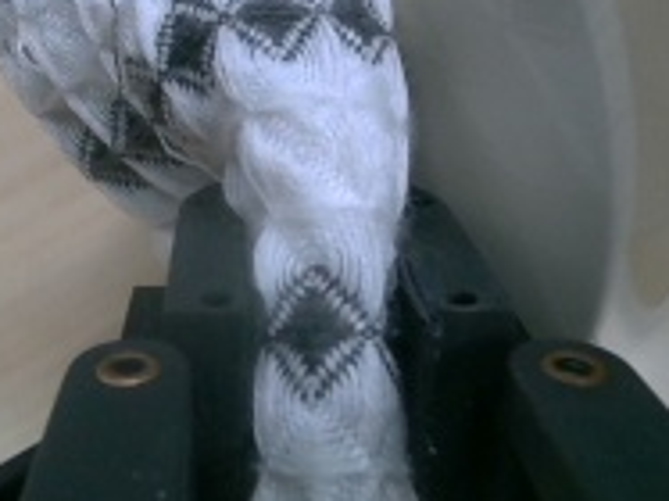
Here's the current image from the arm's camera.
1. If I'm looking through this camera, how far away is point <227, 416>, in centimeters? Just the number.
7.6
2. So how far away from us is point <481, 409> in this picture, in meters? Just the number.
0.080
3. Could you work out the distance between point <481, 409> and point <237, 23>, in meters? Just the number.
0.048
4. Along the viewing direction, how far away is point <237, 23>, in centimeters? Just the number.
8.3
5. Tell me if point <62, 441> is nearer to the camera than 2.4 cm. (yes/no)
No.
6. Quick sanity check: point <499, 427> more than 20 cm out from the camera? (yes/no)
No.
